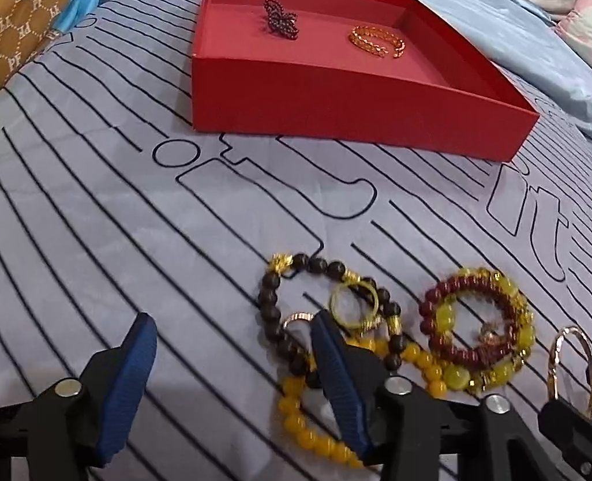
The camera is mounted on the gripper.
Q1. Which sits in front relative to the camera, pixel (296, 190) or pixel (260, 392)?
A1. pixel (260, 392)

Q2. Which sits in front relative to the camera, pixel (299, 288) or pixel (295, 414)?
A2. pixel (295, 414)

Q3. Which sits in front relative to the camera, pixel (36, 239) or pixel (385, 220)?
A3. pixel (36, 239)

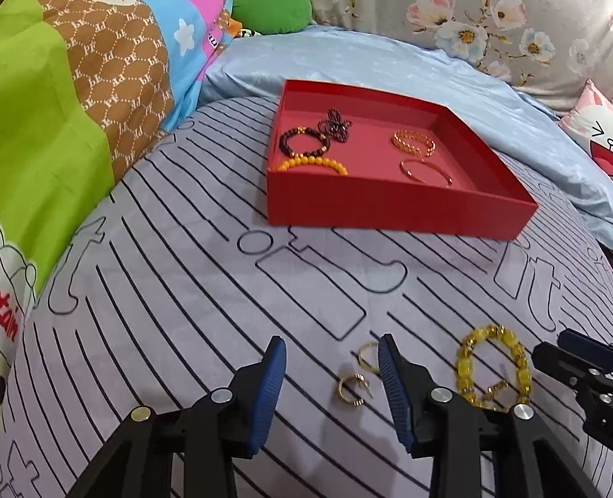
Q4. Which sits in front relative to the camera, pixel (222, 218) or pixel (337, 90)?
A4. pixel (222, 218)

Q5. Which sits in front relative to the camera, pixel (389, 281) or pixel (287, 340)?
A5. pixel (287, 340)

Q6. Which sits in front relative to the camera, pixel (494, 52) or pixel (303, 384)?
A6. pixel (303, 384)

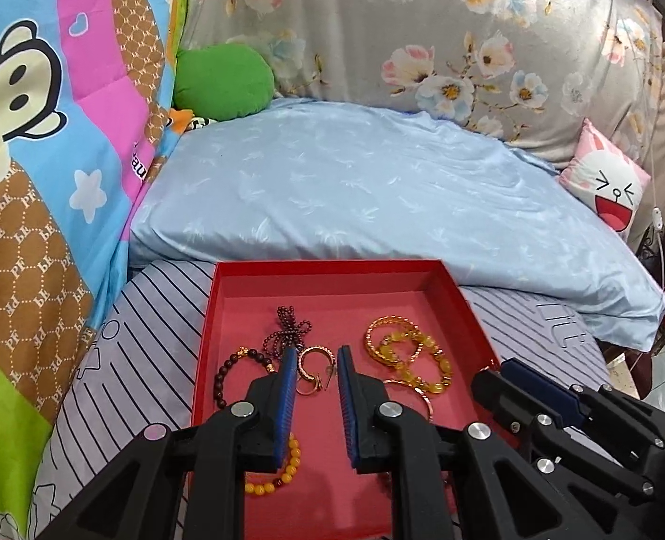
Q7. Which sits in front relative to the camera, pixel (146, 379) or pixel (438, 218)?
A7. pixel (146, 379)

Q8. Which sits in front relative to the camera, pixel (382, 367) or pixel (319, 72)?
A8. pixel (382, 367)

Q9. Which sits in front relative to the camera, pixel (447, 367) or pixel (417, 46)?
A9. pixel (447, 367)

